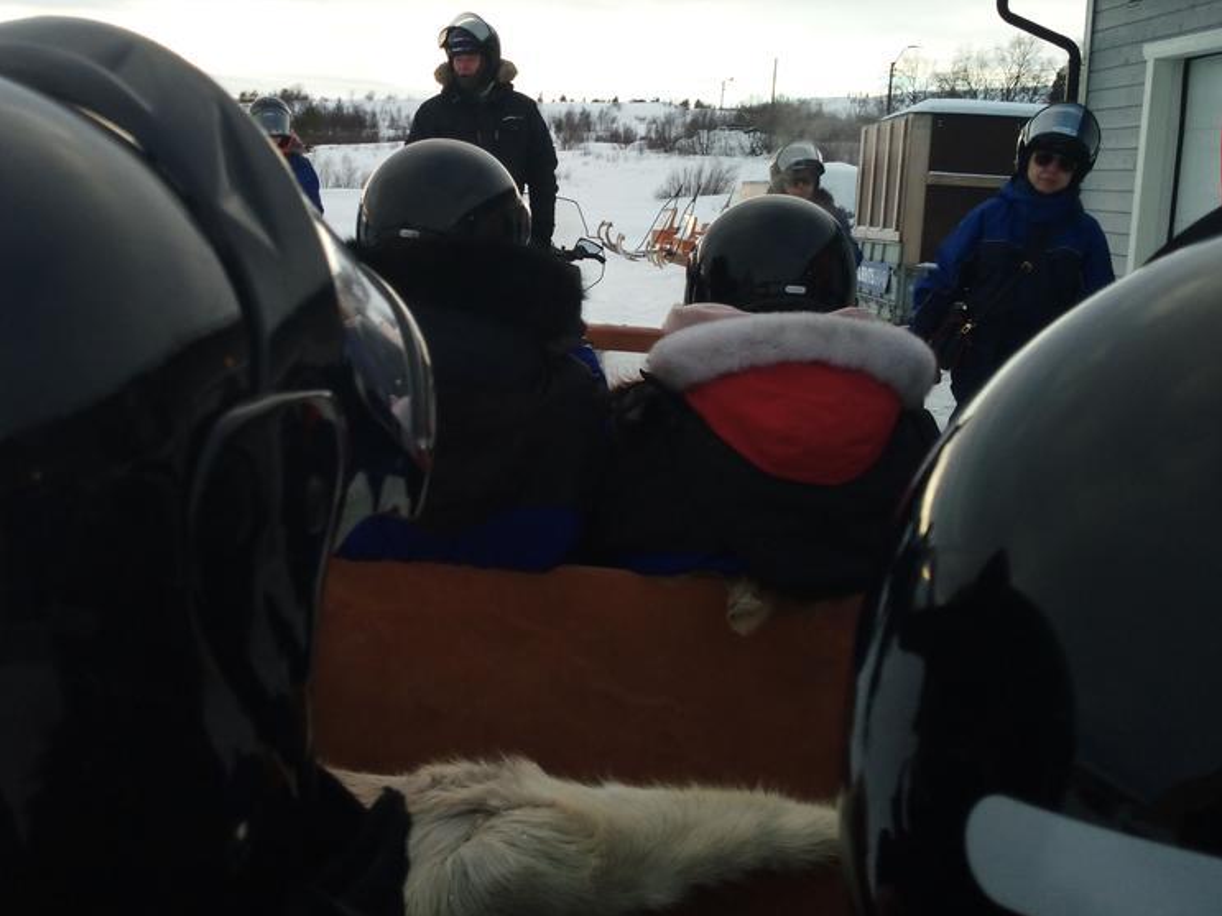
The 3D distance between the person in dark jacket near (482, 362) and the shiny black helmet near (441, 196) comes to 0.77 m.
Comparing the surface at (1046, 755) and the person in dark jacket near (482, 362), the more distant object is the person in dark jacket near (482, 362).
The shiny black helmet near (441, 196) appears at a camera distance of 2.59 m.
